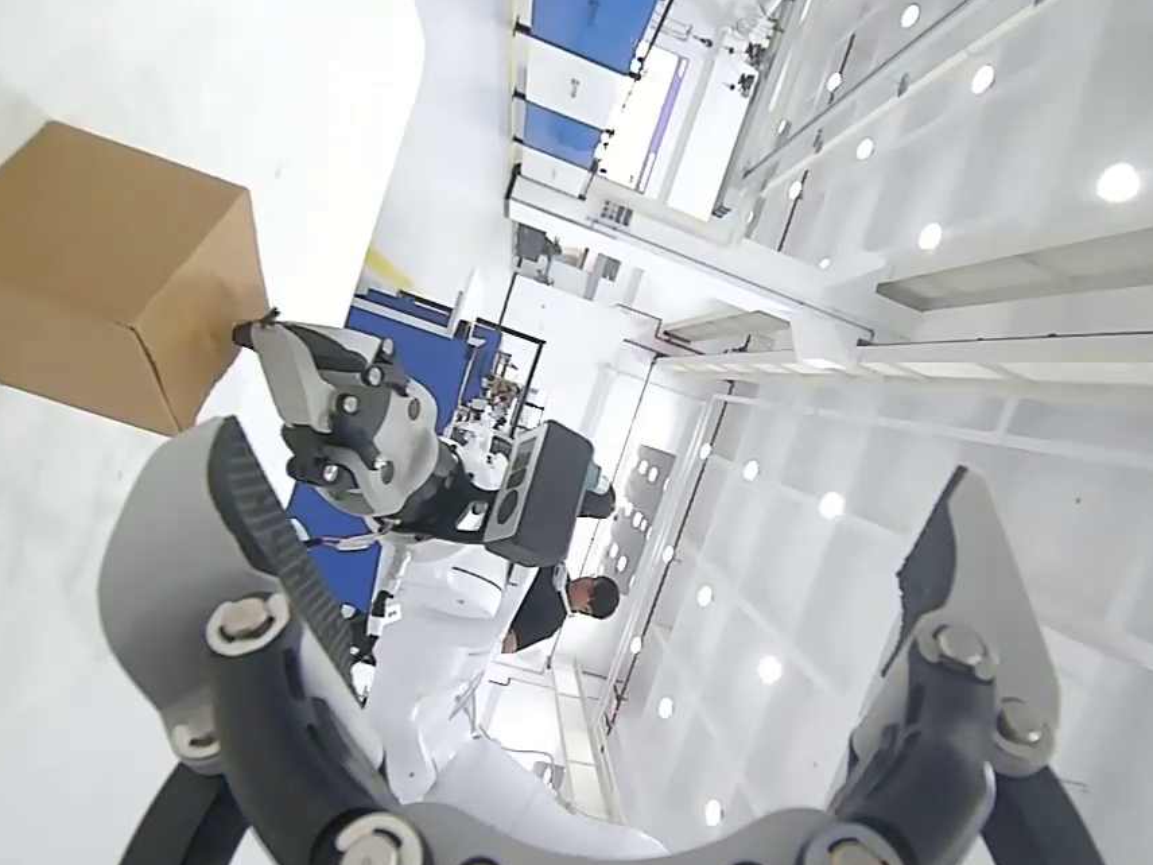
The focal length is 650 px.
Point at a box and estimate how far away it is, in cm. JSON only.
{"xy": [92, 267], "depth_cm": 22.3}
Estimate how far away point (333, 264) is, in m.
0.65
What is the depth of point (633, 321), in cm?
705.0
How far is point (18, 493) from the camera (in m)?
0.30
